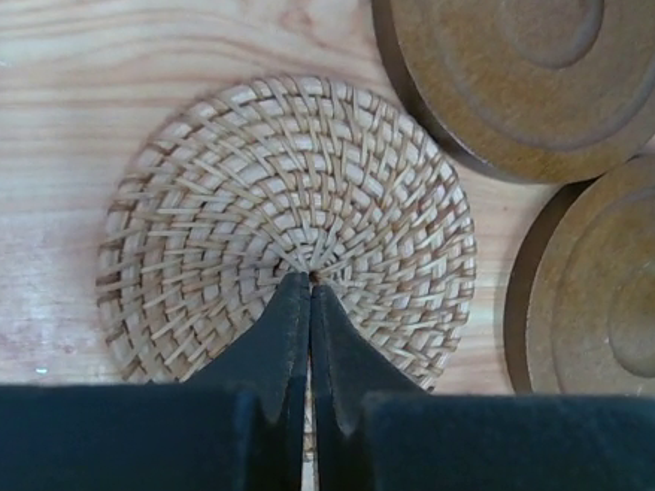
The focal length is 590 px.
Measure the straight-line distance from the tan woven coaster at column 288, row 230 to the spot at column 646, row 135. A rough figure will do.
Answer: around 12 centimetres
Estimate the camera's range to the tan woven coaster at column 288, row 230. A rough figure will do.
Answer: around 16 centimetres
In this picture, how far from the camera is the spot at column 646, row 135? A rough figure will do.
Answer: around 19 centimetres
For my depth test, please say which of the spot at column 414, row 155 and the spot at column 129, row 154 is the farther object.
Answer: the spot at column 414, row 155
